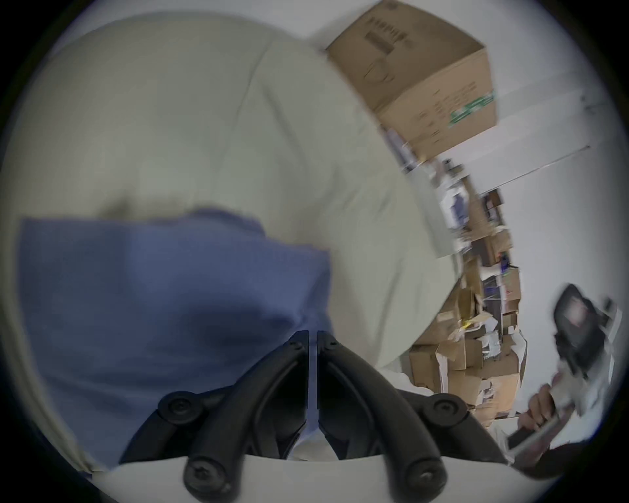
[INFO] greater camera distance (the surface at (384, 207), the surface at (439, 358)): the surface at (439, 358)
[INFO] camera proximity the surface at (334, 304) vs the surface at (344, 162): the surface at (334, 304)
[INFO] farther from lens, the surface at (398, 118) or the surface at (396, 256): the surface at (398, 118)
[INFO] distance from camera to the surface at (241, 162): 0.15 m
